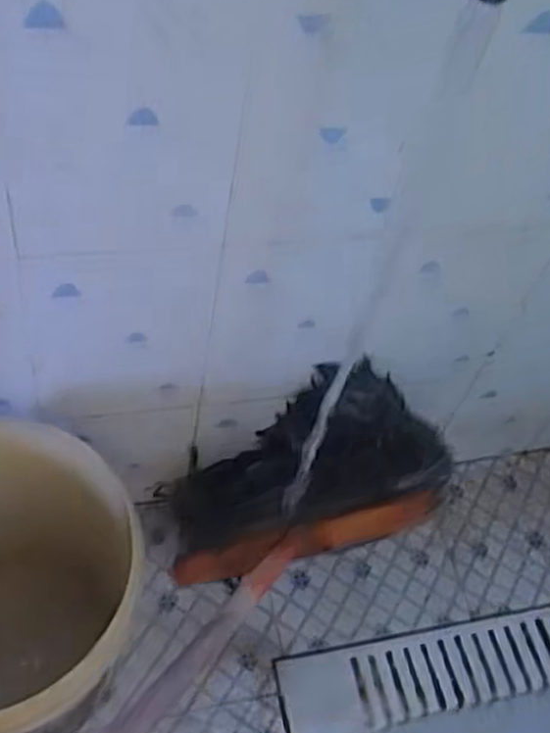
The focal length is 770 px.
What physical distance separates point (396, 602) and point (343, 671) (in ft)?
0.491

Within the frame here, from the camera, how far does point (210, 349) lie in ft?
3.163

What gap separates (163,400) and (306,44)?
532 mm

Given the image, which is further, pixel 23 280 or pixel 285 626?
pixel 285 626

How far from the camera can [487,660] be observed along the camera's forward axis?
1279 mm

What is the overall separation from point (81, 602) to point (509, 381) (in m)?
0.751

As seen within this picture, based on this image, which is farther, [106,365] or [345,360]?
[345,360]

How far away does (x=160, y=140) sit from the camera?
693 millimetres

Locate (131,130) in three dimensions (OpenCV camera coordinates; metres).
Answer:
(-0.128, -0.211, 0.672)

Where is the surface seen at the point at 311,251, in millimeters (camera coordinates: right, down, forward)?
(41, -129, 858)

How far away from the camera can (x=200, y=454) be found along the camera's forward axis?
1.167 m

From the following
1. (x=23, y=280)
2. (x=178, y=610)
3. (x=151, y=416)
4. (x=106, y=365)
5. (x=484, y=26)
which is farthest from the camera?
(x=178, y=610)

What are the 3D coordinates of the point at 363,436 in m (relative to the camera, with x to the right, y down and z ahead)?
(0.120, 0.095, 1.063)

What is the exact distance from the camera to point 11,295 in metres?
0.774

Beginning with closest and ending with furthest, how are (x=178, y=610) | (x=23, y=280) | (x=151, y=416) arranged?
(x=23, y=280) → (x=151, y=416) → (x=178, y=610)

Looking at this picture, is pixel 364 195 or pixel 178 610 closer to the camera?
pixel 364 195

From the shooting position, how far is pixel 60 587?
1.149 meters

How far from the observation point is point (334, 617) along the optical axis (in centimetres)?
123.6

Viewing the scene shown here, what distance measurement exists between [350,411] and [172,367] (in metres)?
0.254

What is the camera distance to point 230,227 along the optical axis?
2.617 feet

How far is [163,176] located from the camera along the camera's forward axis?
0.726 m

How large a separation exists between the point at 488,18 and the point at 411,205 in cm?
21.9

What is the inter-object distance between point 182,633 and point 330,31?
86.9cm
